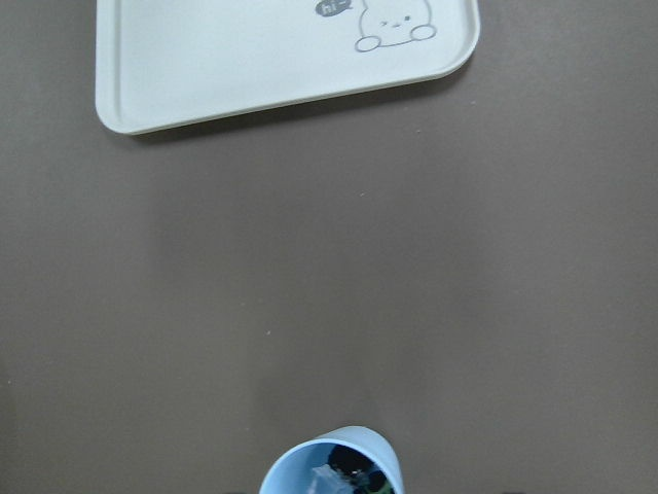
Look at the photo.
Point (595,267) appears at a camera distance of 30.4 centimeters.
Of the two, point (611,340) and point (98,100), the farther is point (98,100).
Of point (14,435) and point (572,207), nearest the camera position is point (572,207).
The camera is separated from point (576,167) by 31.5 centimeters.
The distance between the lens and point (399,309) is 32.5 centimeters.
